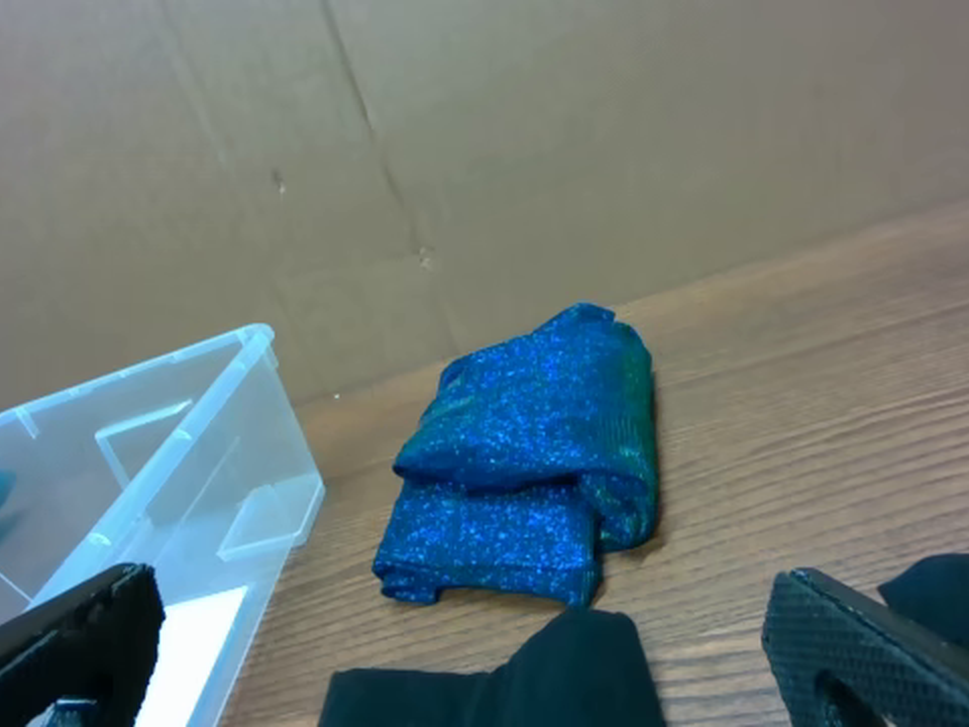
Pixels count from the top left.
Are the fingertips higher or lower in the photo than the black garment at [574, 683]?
higher

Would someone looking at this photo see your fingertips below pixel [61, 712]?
no

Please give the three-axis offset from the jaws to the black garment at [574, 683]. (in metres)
0.046 m to the right; 0.164 m down; 0.120 m forward

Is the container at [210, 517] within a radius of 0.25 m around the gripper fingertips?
no

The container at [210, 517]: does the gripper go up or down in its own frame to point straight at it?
down

